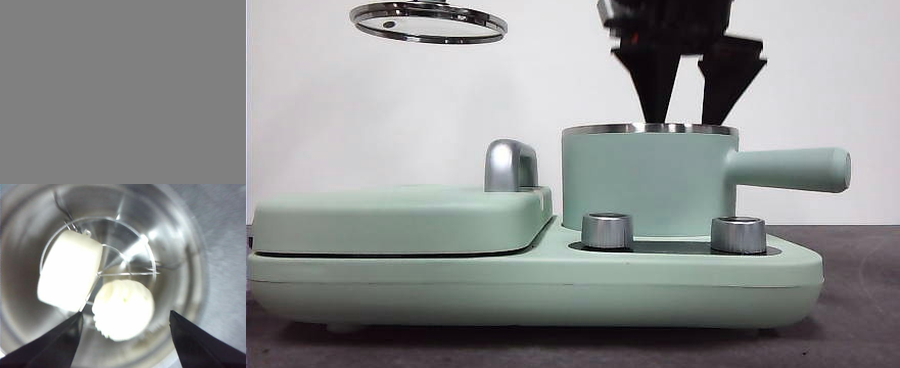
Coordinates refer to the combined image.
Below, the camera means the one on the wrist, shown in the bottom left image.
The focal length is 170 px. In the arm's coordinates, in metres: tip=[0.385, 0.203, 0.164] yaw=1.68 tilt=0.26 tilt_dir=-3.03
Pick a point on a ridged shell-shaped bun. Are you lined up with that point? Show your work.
Ridged shell-shaped bun: at (123, 309)
Where the gripper would land: (127, 311)
Error right in the picture ≈ -0.003 m
Error up in the picture ≈ 0.000 m
Picture right, in the arm's axes = (cos(yaw), sin(yaw)) = (cos(1.68), sin(1.68)) = (-0.109, 0.994)
Picture up, in the arm's axes = (-sin(yaw), cos(yaw)) = (-0.994, -0.109)
Move = error right × picture right + error up × picture up = -0.003 × (-0.109, 0.994) + 0.000 × (-0.994, -0.109) = (0.000, -0.003) m
New position = tip + move = (0.385, 0.203) + (0.000, -0.003) = (0.385, 0.200) m
Length of the move = √(0.000² + (-0.003)²) = 0.003 m
Lined up (within 0.02 m)? 0.003 < 0.02, so yes
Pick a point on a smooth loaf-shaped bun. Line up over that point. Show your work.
Smooth loaf-shaped bun: at (69, 276)
Where the gripper would land: (127, 311)
Error right in the picture ≈ -0.044 m
Error up in the picture ≈ 0.027 m
Picture right, in the arm's axes = (cos(yaw), sin(yaw)) = (cos(1.68), sin(1.68)) = (-0.109, 0.994)
Picture up, in the arm's axes = (-sin(yaw), cos(yaw)) = (-0.994, -0.109)
Move = error right × picture right + error up × picture up = -0.044 × (-0.109, 0.994) + 0.027 × (-0.994, -0.109) = (-0.022, -0.047) m
New position = tip + move = (0.385, 0.203) + (-0.022, -0.047) = (0.363, 0.156) m
Length of the move = √((-0.022)² + (-0.047)²) = 0.052 m
Lined up before moving (within 0.02 m)? 0.052 ≥ 0.02, so no
